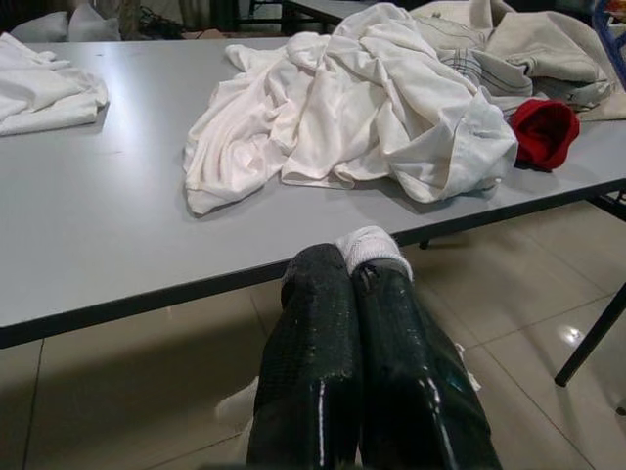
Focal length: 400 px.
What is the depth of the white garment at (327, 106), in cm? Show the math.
Physical span ~ 28.4 cm
Edge pixels: (205, 113), (485, 99)
Span in pixels = sqrt((485 - 205)**2 + (113 - 99)**2) = 280 px
Depth = focal length * physical span / span in pixels = 400 * 28.4 / 280 = 40.6 cm
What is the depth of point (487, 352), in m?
1.144
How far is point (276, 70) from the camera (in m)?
0.480
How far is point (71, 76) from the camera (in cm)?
52.6
